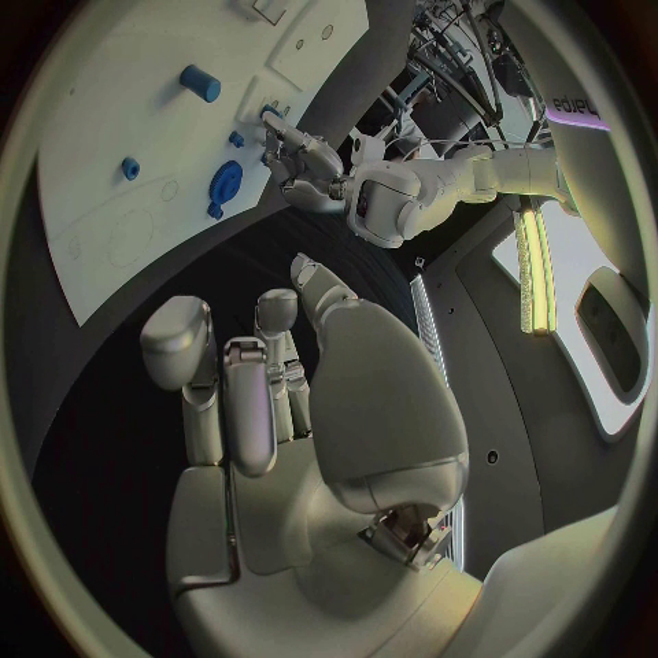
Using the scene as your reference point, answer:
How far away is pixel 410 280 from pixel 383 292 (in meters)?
1.097

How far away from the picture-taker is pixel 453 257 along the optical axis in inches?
87.49

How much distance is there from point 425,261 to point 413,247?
10.86 inches

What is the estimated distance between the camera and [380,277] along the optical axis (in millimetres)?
2143

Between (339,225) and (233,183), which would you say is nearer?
(233,183)

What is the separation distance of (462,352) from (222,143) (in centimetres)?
195.9

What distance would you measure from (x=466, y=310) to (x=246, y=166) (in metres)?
2.147

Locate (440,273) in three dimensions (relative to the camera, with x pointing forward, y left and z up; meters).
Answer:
(2.292, -1.667, 0.636)

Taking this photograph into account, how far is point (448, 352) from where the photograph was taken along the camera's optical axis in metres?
1.586

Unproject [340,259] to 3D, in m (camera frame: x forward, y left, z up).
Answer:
(1.628, -0.151, 0.503)

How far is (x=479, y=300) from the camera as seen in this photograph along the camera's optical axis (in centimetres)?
153.6

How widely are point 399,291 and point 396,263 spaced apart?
1.508ft

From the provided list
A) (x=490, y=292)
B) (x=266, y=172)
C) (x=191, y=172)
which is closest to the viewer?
(x=191, y=172)

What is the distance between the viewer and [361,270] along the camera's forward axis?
1.844 metres

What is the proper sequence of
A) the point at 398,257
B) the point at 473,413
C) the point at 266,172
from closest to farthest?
the point at 266,172, the point at 473,413, the point at 398,257

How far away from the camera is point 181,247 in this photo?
0.241m

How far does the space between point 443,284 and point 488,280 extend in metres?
0.653

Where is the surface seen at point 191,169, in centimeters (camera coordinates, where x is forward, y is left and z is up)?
(15.5, 15.9, 15.3)

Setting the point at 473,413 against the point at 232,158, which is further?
the point at 473,413

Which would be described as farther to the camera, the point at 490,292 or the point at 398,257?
the point at 398,257

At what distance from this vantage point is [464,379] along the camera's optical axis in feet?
4.326

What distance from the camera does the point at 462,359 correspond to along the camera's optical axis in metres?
1.418

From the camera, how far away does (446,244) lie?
240.1 centimetres
